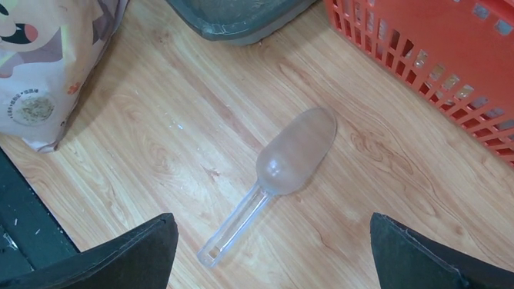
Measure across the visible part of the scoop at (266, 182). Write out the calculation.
Real size ≈ 23.4 cm
Opposite edges: (198, 251), (334, 116)
Apparent size = √((334 - 198)² + (251 - 116)²) = 192 px
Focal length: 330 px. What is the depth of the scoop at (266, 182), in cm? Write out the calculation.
Depth = focal length × real size / apparent size = 330 × 23.4 / 192 = 40.2 cm
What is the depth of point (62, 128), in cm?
43.7
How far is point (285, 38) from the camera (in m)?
0.410
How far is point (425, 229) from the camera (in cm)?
37.2
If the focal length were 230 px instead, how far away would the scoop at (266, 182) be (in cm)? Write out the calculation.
Depth = focal length × real size / apparent size = 230 × 23.4 / 192 = 28.0 cm
